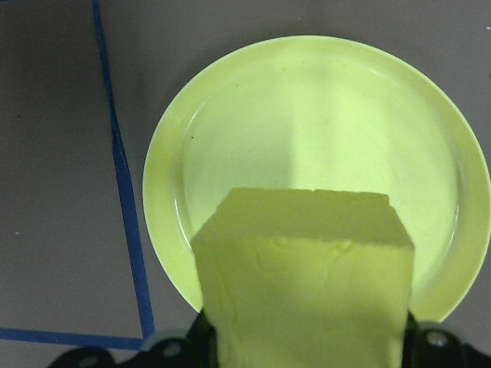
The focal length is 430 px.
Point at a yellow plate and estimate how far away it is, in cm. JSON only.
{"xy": [328, 112], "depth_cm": 23.0}
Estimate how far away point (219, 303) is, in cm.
12.2
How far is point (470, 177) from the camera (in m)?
0.218
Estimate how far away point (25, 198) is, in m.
0.288
